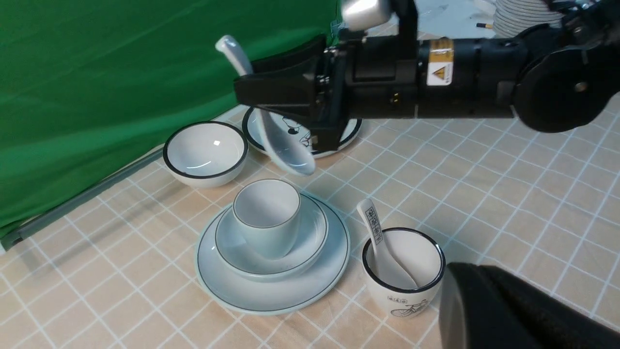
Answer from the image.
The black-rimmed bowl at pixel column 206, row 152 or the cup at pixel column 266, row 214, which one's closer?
Going with the cup.

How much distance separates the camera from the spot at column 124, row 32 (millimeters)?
583 mm or so.

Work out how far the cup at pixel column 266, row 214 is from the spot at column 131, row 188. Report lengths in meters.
Estimated: 0.245 m.

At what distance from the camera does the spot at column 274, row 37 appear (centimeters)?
Roughly 77.4 cm.

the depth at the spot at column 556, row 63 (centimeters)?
That's 26.6 cm.

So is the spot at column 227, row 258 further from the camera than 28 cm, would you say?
yes

